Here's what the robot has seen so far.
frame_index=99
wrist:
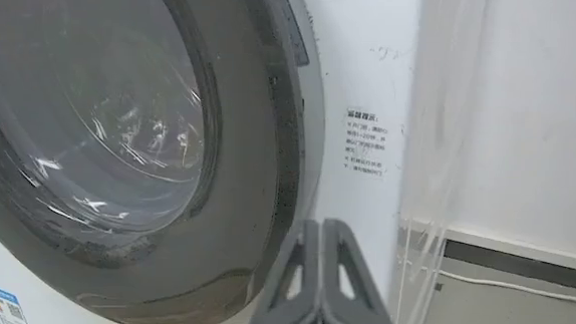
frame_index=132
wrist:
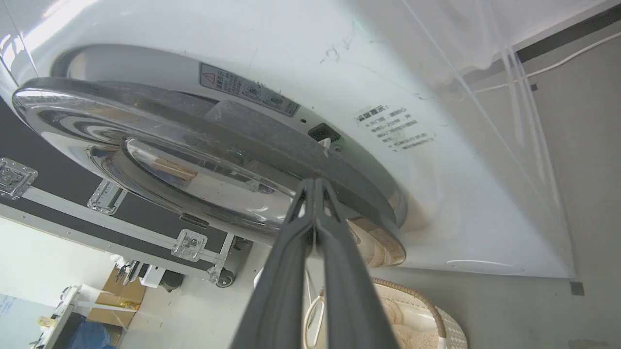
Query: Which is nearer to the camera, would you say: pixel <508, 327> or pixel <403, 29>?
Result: pixel <403, 29>
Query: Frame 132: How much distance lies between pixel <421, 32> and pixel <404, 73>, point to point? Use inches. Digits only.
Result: 0.7
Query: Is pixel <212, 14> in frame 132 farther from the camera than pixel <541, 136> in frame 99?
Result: No.
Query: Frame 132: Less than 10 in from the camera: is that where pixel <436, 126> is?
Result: Yes.
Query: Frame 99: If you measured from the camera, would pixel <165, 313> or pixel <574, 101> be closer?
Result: pixel <165, 313>
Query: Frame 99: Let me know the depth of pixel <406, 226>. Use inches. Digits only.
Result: 15.9
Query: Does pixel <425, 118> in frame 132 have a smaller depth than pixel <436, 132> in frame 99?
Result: Yes.
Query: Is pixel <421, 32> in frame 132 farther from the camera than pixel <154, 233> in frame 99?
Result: No.
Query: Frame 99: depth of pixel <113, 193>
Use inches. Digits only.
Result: 21.6
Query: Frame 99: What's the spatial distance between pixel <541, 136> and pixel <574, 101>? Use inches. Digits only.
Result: 2.9
